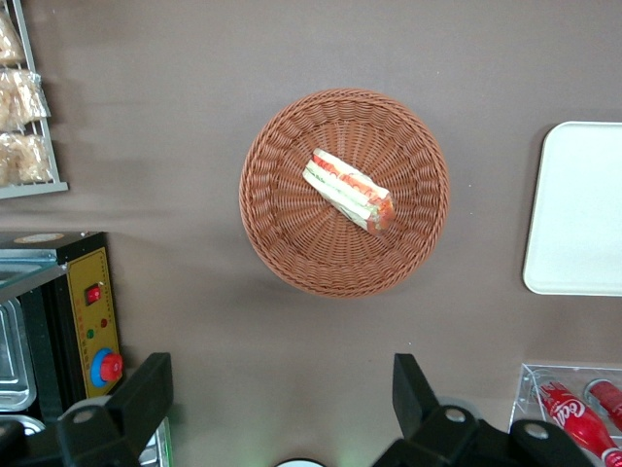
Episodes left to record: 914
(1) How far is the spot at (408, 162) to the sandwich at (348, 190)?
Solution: 127 mm.
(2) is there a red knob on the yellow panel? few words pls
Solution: Yes, red with a blue base.
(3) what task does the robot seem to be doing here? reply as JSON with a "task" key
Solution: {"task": "handling food items on a table, likely picking or placing a sandwich"}
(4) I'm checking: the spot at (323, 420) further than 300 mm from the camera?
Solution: Yes.
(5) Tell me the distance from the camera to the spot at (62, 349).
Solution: 514 mm.
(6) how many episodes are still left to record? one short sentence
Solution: There are 914 episodes left to record.
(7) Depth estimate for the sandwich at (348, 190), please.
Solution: 480 mm.
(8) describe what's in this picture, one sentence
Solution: A gripper's view of a grey table with a wrapped sandwich in a round wicker basket, a white tray, red bottles in a clear bin, bagged food on a rack and a black and yellow appliance.
